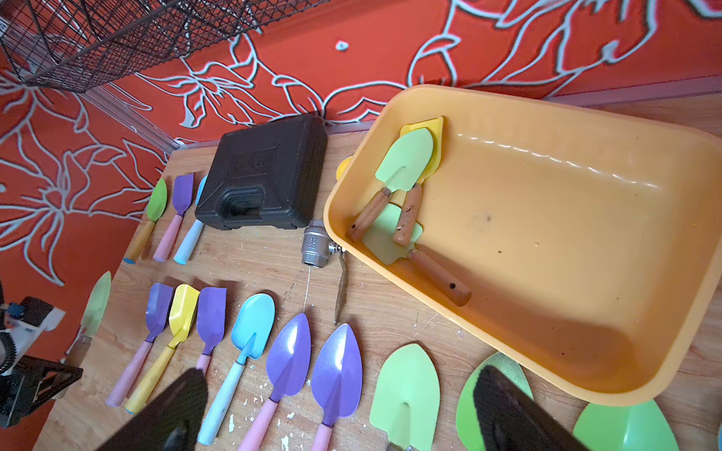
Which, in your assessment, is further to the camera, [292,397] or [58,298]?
[58,298]

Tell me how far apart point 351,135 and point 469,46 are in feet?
0.74

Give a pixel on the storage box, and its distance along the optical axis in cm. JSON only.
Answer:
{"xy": [601, 246], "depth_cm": 32.2}

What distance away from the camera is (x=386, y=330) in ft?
1.22

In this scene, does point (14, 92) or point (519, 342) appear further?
point (14, 92)

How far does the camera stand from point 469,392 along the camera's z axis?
311 millimetres

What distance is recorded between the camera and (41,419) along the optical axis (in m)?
0.57

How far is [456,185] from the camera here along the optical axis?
0.41m

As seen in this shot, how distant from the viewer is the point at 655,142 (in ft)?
0.96

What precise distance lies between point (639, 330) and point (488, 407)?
28.6cm

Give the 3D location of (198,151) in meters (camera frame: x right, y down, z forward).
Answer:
(-0.421, -0.179, 0.696)

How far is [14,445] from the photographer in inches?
21.03

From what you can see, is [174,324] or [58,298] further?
[58,298]

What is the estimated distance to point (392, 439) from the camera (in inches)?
12.51

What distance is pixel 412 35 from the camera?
1.278 feet

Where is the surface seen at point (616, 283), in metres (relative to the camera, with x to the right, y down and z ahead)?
(0.257, 0.054, 0.306)

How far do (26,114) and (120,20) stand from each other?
326mm

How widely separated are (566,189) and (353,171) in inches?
10.40
